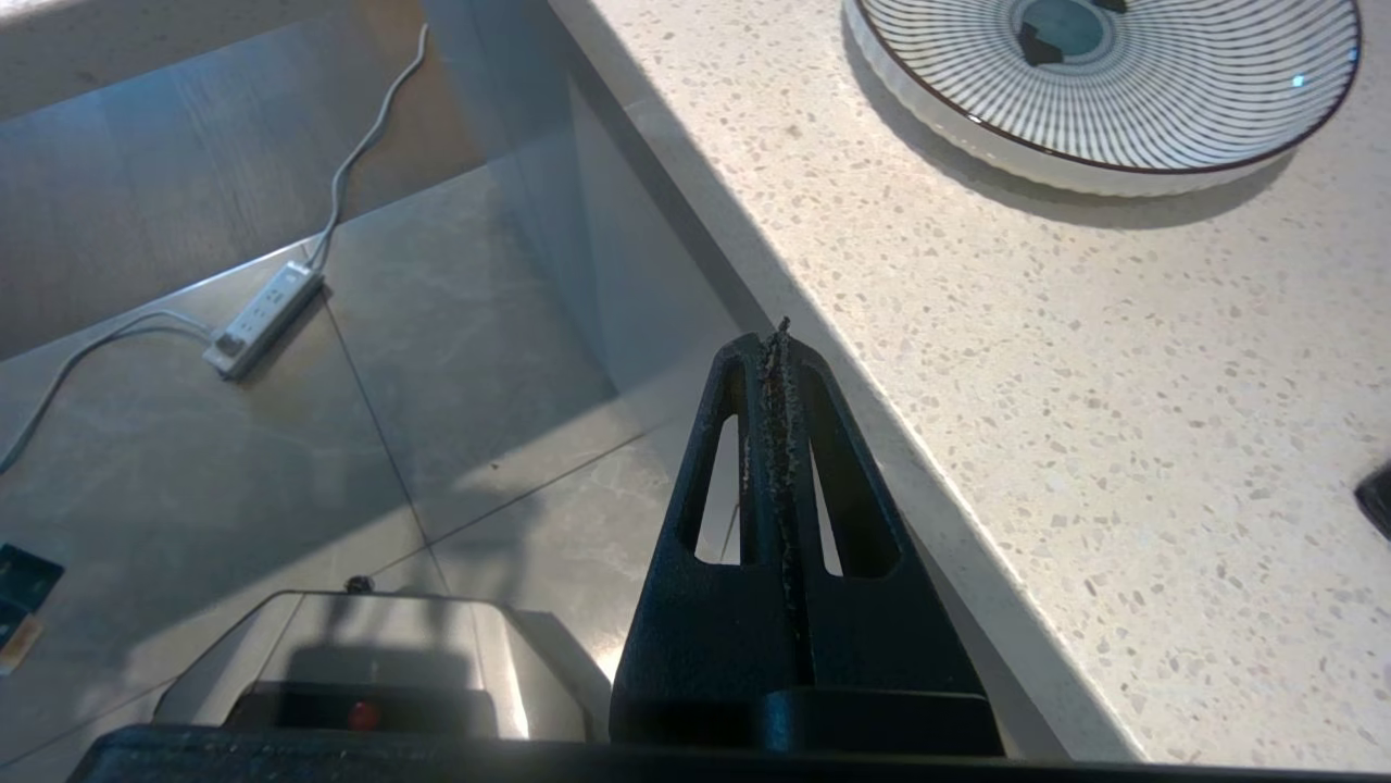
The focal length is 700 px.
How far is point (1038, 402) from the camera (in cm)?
21.6
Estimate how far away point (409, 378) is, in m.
1.070
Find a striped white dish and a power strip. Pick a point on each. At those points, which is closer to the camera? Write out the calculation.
Striped white dish: pixel (1117, 96), depth ≈ 22.9 cm
Power strip: pixel (258, 324), depth ≈ 105.4 cm
Comparison: 22.9 < 105.4
Answer: striped white dish
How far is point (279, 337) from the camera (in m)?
1.082
